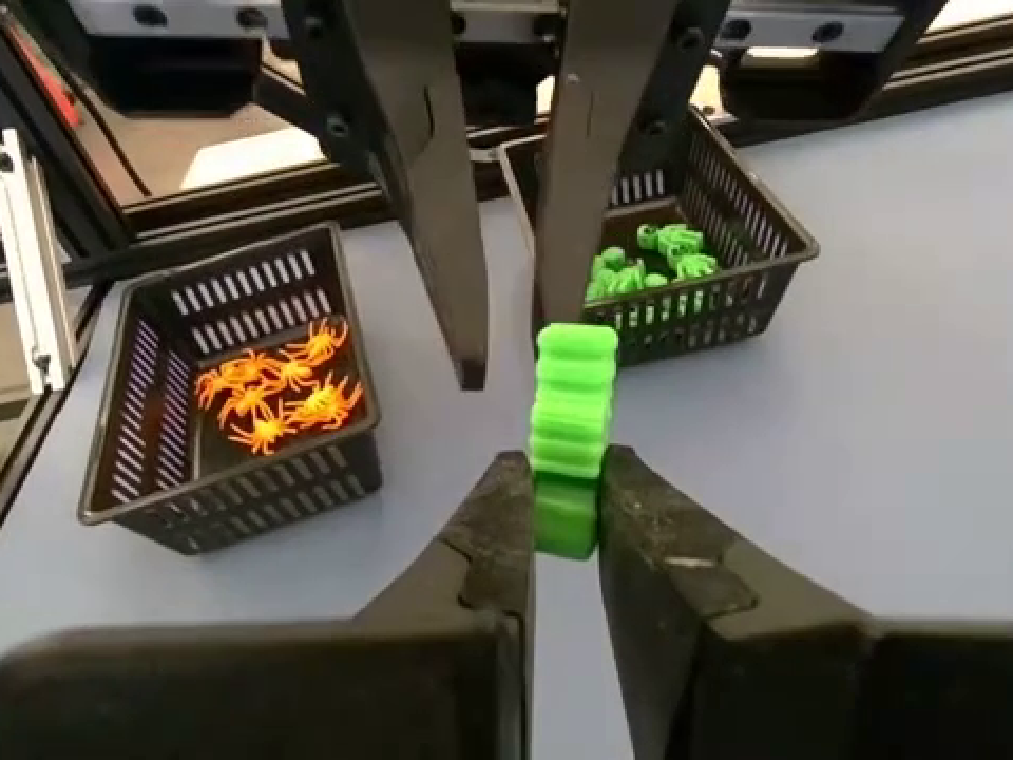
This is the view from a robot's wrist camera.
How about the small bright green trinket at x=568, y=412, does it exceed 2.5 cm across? no
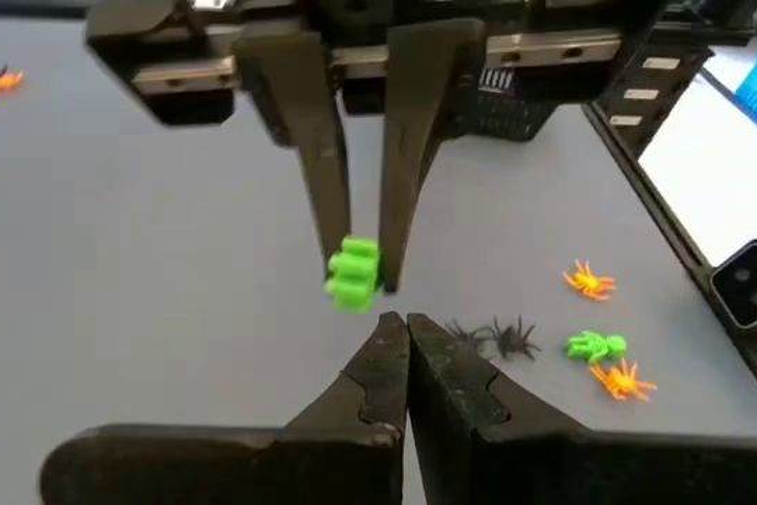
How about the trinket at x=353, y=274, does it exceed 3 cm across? no
